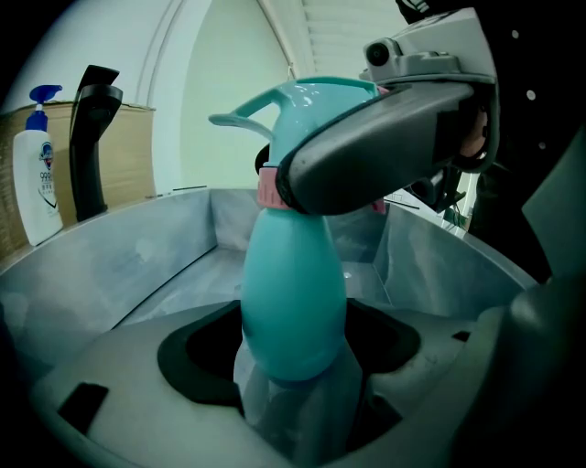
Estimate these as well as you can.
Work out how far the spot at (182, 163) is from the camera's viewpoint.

Around 48.3 centimeters.

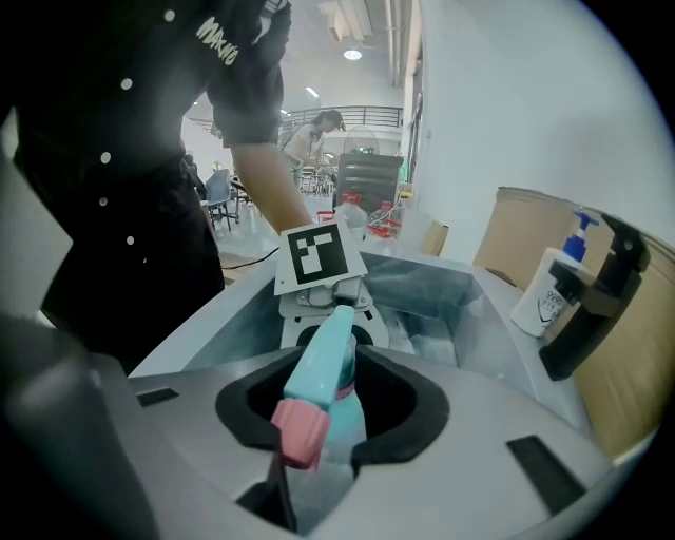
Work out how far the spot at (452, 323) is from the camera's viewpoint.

Around 30.1 centimeters.

